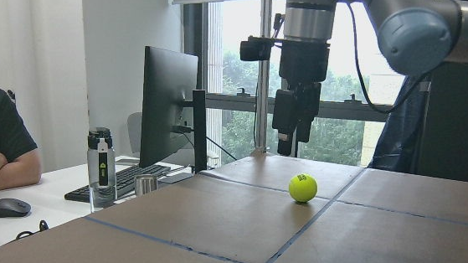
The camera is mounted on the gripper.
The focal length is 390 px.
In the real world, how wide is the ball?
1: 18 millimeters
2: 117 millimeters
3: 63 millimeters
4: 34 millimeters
3
